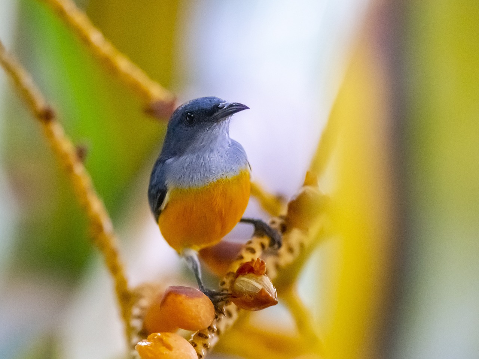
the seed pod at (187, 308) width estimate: 0.014 m.
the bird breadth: 0.038 m.
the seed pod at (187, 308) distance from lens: 0.182 m.
